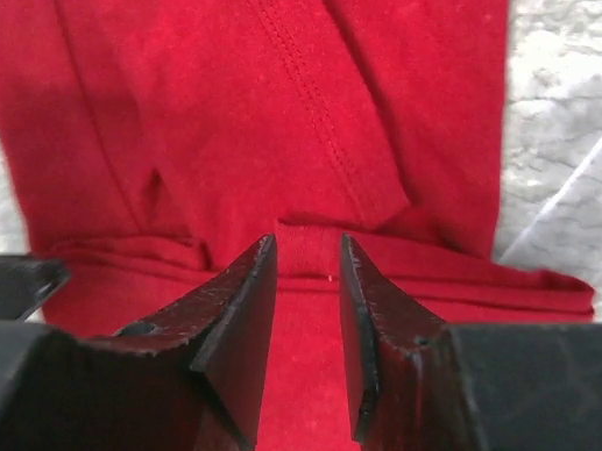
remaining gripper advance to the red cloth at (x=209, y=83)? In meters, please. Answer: Around 0.071 meters.
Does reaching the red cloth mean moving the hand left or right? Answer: Left.
